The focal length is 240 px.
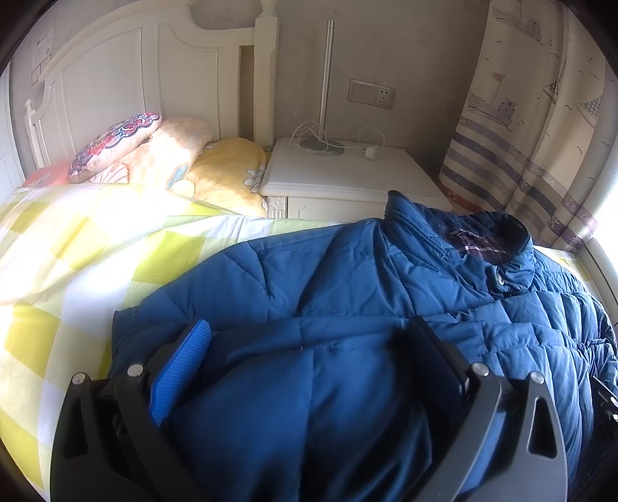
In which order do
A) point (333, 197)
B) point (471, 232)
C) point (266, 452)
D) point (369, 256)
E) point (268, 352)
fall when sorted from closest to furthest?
1. point (266, 452)
2. point (268, 352)
3. point (369, 256)
4. point (471, 232)
5. point (333, 197)

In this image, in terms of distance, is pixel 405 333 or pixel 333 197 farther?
pixel 333 197

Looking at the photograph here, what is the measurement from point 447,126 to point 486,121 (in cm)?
31.5

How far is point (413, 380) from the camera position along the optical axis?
0.09 m

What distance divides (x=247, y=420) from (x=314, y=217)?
55.8cm

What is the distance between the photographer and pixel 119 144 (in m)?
0.45

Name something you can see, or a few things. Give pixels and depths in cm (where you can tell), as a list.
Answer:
- blue quilted jacket (347, 278): 15.5 cm
- white nightstand (347, 173): 62.0 cm
- white headboard (115, 77)

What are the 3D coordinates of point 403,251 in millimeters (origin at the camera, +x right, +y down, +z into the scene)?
(73, -2, 176)

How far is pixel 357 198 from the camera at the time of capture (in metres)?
0.57

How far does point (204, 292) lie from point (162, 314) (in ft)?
0.10

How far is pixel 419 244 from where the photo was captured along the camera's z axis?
0.591 feet

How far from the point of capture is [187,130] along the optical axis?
627 millimetres

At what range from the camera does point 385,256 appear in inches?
6.60

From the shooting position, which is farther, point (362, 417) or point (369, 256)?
point (369, 256)

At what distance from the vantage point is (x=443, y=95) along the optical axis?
2.175 ft

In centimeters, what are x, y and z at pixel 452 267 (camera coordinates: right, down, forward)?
(11.9, 1.1, 17.2)

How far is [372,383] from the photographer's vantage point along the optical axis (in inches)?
3.74

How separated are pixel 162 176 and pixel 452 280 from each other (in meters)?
0.62
